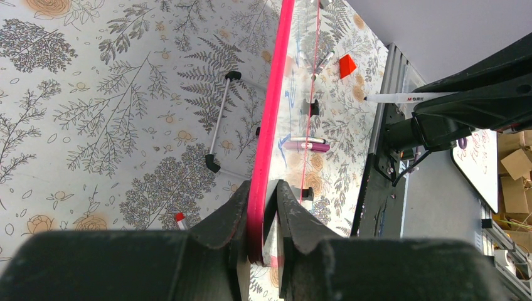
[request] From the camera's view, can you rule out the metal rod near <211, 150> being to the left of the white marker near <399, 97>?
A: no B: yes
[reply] A: no
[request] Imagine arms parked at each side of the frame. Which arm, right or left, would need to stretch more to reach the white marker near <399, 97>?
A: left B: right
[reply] A: left
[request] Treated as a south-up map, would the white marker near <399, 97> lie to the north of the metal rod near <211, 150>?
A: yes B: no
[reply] B: no
